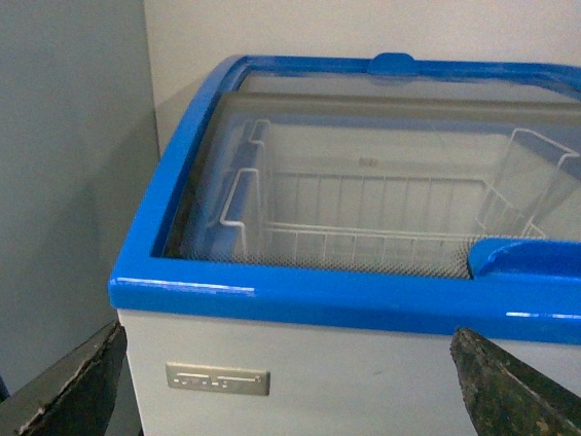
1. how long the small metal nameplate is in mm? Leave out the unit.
70
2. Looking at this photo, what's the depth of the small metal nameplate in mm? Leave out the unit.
281
